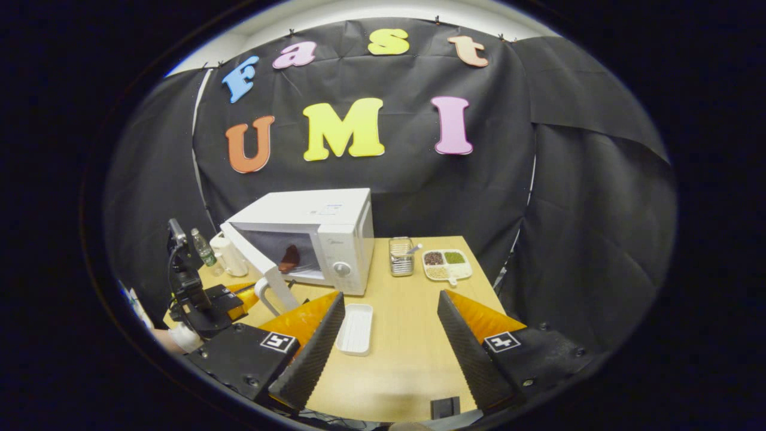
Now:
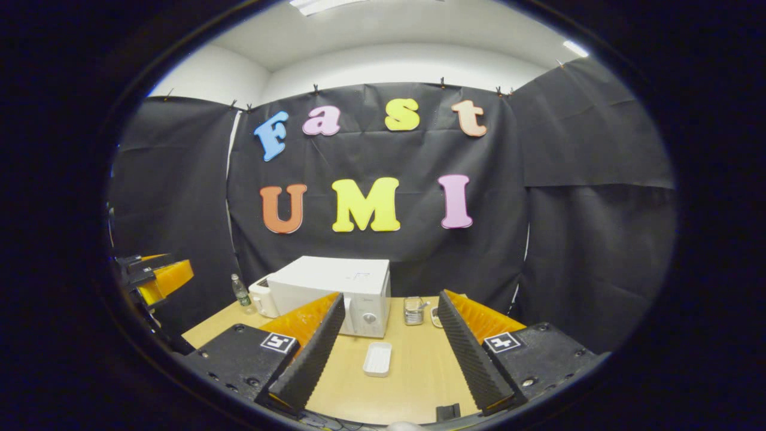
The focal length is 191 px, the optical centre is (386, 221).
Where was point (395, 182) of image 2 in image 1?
[378, 102]
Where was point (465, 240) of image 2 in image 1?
[463, 172]
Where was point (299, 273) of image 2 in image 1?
[258, 210]
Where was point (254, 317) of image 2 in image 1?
[222, 278]
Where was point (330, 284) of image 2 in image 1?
[292, 223]
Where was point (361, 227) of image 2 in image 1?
[337, 153]
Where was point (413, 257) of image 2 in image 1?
[401, 186]
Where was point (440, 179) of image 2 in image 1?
[434, 100]
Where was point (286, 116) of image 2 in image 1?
[256, 59]
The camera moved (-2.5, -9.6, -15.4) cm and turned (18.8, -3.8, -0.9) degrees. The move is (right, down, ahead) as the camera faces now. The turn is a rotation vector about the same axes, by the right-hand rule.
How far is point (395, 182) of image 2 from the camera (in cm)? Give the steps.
Match in image 1: (378, 102)
Lens distortion: too large to triangulate
Depth by eye ≈ 99.0 cm
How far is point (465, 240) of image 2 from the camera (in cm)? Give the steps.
Match in image 1: (463, 172)
Lens distortion: too large to triangulate
Depth by eye ≈ 94.7 cm
